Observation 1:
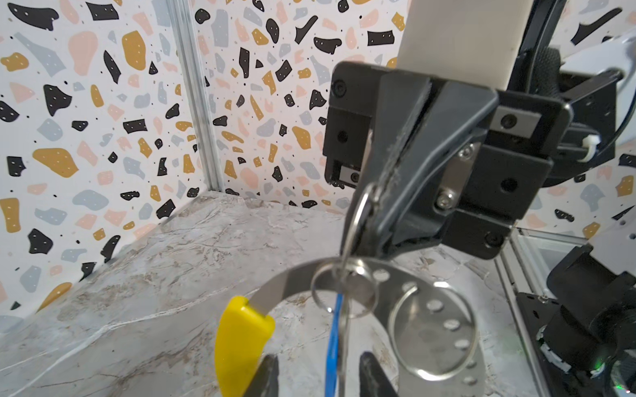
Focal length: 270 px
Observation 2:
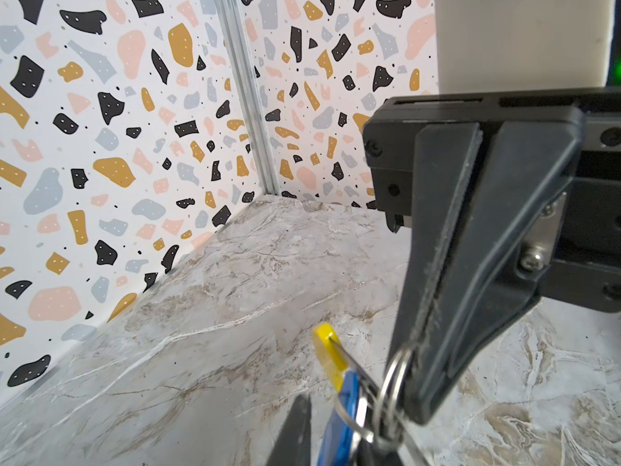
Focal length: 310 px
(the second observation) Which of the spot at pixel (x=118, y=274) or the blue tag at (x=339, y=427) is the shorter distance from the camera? The blue tag at (x=339, y=427).
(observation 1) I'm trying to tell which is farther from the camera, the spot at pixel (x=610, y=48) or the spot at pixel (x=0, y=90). The spot at pixel (x=0, y=90).
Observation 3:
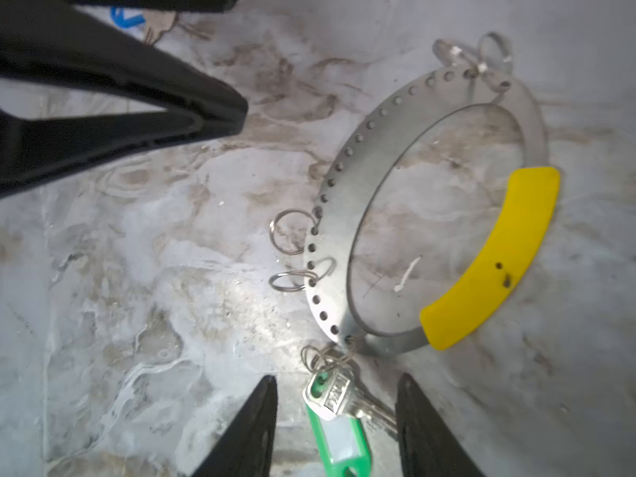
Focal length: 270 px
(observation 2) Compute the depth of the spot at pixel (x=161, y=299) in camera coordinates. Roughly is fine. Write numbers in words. Twenty-one inches.
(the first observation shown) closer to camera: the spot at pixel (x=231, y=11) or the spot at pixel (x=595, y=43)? The spot at pixel (x=595, y=43).
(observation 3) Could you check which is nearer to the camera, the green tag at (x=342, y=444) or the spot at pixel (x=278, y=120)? The green tag at (x=342, y=444).
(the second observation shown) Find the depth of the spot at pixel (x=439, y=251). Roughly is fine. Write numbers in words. Three inches.
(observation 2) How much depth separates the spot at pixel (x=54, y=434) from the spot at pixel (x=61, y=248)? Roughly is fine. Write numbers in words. Four inches.
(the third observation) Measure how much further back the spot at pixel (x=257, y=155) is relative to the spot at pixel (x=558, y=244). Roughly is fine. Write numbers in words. Two inches.
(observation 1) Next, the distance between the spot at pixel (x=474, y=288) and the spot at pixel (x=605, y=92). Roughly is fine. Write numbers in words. Fifteen inches.
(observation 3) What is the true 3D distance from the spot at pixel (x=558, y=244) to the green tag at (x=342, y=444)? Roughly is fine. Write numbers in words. Five inches.
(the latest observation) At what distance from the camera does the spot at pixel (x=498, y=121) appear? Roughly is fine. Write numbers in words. Four inches.
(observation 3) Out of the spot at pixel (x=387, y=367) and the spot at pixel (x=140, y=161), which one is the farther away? The spot at pixel (x=140, y=161).
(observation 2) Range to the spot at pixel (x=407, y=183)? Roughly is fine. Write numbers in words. Five inches.
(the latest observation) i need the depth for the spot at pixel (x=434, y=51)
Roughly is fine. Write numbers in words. Five inches.
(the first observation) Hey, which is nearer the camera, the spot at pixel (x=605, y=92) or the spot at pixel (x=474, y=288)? The spot at pixel (x=605, y=92).
